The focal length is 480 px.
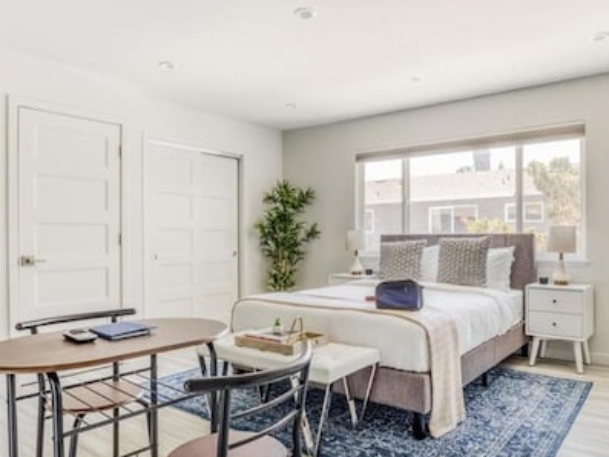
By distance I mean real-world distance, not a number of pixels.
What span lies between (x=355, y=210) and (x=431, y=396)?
133 inches

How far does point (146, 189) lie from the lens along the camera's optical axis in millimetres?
4996

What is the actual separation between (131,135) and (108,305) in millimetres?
1596

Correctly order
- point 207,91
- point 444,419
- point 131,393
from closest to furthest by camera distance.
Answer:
1. point 131,393
2. point 444,419
3. point 207,91

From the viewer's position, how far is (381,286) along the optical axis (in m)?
3.07

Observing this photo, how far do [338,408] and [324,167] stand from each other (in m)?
3.48

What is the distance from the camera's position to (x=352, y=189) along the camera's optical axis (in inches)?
226

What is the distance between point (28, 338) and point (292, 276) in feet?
13.8

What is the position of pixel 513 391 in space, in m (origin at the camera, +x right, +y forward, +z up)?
(1.50, 3.27, -1.17)

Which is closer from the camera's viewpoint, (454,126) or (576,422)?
(576,422)

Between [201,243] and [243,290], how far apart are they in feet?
2.61

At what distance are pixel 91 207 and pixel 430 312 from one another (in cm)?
314

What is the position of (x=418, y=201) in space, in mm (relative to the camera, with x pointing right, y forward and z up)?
(1282, 5245, 301)

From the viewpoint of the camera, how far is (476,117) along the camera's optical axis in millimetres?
4674

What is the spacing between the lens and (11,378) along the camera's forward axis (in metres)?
1.64

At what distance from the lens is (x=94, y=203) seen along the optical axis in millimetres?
4469

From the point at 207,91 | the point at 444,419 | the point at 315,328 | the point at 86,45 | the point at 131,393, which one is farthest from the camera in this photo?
the point at 207,91

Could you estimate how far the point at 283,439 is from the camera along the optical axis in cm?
272

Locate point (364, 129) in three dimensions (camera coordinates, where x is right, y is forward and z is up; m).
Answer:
(0.72, 5.63, 1.17)

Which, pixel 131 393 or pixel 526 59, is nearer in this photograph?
pixel 131 393

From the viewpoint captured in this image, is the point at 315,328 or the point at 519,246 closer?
the point at 315,328

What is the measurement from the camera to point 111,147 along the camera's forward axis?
4581 millimetres

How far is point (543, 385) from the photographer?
11.1ft
